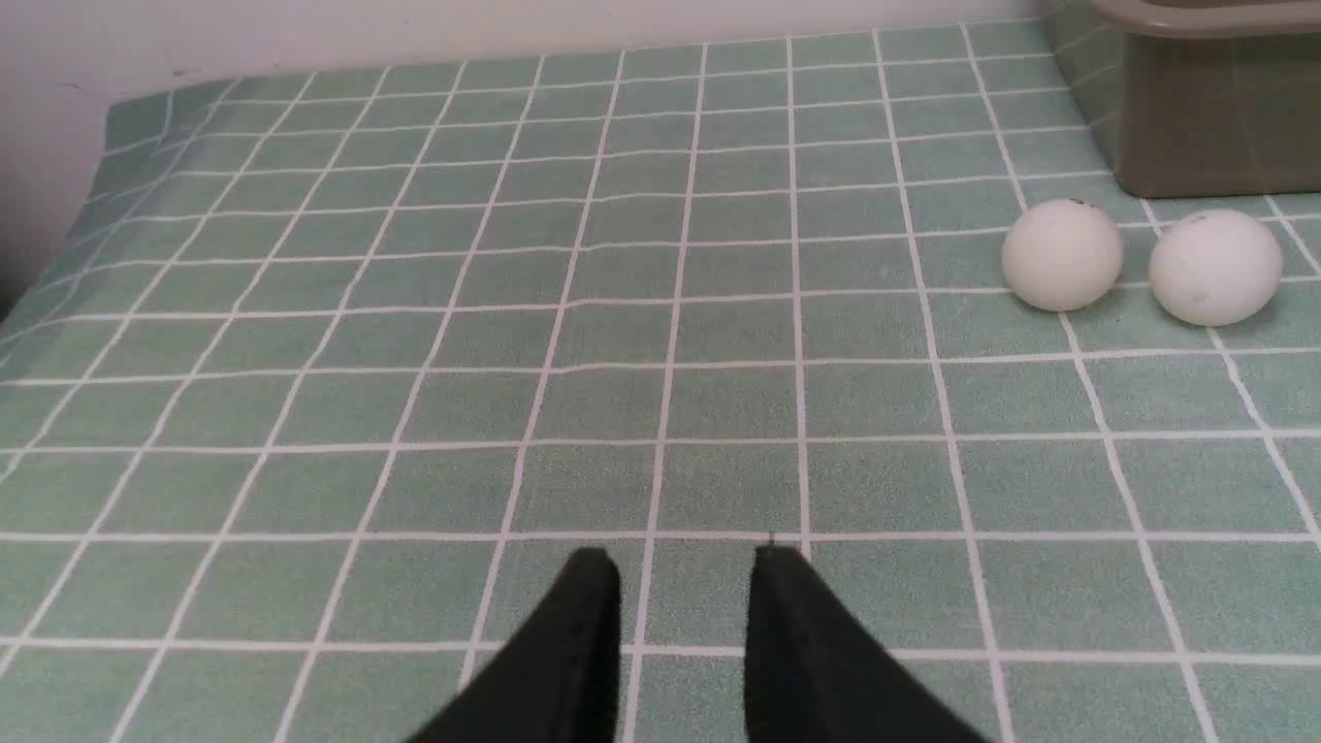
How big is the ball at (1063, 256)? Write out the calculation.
Real size ≈ 4.0 cm
Endpoints: (1022, 215), (1102, 295)
Apparent size = √((1102 - 1022)² + (295 - 215)²) = 113 px
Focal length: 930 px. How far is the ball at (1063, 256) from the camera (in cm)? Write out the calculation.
Distance from the camera = focal length × real size / apparent size = 930 × 4.0 / 113 = 32.9 cm
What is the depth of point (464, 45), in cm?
56.0
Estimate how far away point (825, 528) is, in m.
0.28
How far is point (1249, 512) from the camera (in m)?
0.27
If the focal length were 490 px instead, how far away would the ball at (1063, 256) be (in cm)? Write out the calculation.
Distance from the camera = focal length × real size / apparent size = 490 × 4.0 / 113 = 17.3 cm
